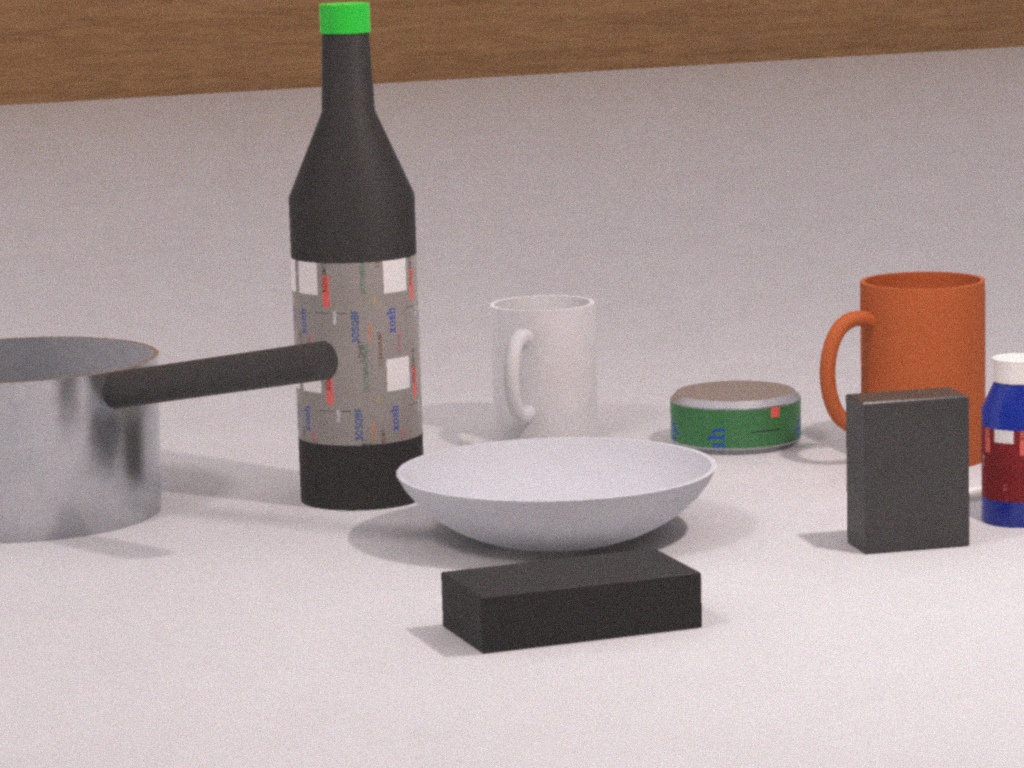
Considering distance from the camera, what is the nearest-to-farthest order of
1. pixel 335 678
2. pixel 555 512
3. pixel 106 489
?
pixel 335 678
pixel 555 512
pixel 106 489

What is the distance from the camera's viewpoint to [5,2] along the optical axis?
15.944ft

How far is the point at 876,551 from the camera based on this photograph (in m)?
1.80

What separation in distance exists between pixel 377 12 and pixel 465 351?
2610 mm

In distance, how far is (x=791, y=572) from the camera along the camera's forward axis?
175.9 centimetres

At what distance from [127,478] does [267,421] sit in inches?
13.24

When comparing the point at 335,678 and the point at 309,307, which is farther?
the point at 309,307

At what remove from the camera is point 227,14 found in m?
4.98

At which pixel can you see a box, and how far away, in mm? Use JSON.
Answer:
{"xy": [907, 470], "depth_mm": 1793}

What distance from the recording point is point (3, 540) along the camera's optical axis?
1887 millimetres

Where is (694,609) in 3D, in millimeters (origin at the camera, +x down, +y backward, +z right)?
(114, -1642, 92)

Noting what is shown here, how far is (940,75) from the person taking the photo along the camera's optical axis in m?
4.93

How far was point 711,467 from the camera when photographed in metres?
1.85

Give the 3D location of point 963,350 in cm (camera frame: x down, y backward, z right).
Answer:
(-2.1, -201.0, 28.0)

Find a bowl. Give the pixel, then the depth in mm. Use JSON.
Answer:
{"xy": [557, 480], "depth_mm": 1933}

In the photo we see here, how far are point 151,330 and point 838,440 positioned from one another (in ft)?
2.46

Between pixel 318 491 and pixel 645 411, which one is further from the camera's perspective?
pixel 645 411

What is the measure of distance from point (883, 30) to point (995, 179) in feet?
6.06

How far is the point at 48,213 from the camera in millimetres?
3496
